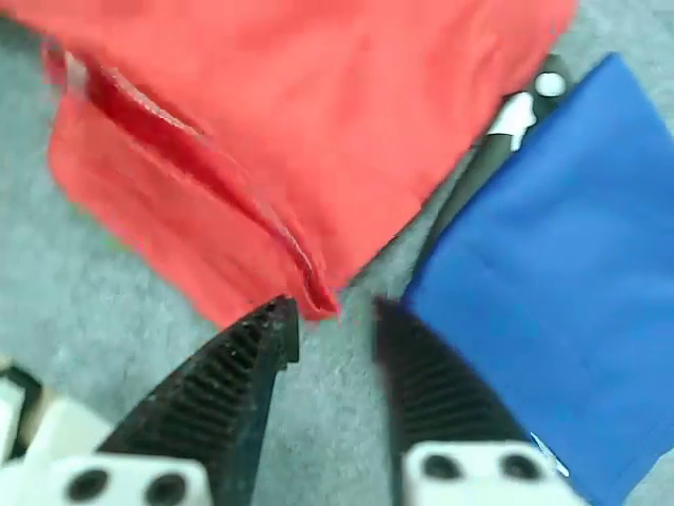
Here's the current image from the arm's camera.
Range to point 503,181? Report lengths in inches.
8.0 in
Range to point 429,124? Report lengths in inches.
8.3 in
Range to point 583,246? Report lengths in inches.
8.5 in
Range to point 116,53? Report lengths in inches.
6.7 in
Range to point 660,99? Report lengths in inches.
10.5 in
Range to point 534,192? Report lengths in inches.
8.0 in
